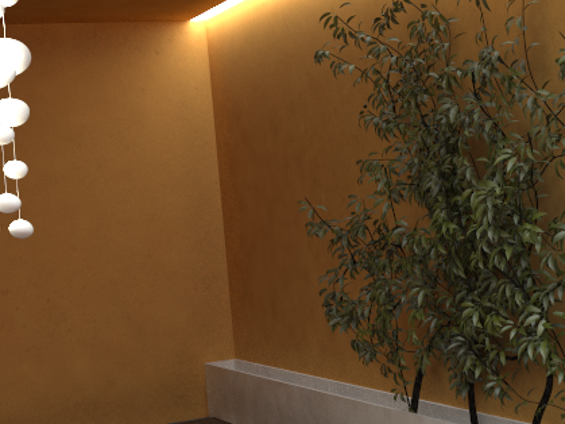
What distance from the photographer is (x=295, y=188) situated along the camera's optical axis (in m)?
7.88

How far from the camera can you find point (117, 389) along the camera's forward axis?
346 inches

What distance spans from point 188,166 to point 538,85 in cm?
412

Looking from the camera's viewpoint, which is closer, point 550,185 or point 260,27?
point 550,185

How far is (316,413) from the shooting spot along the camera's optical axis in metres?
7.30

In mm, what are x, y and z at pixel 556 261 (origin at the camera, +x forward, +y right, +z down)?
(4864, 1107, 198)

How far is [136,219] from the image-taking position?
8.88 meters

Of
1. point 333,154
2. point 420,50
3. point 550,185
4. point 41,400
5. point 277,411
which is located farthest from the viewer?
point 41,400

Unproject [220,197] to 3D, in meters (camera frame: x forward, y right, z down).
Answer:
(9.15, -0.48, -0.11)

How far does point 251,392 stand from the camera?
27.0 ft

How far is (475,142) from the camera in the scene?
5.91 m

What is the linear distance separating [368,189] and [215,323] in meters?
2.56

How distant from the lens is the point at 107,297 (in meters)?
8.78

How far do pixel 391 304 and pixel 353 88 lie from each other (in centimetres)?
170

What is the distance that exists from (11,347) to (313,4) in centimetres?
326

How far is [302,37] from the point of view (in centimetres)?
759

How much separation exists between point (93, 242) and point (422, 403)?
3.16m

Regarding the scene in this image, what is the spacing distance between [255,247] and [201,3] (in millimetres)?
1782

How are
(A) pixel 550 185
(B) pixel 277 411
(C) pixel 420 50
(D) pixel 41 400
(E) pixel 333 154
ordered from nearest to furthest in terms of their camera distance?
(A) pixel 550 185 < (C) pixel 420 50 < (E) pixel 333 154 < (B) pixel 277 411 < (D) pixel 41 400

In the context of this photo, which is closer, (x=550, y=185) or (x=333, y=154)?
(x=550, y=185)

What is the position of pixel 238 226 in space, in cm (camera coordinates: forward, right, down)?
(888, -33, 10)

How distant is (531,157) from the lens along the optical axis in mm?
4806

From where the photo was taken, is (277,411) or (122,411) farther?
(122,411)
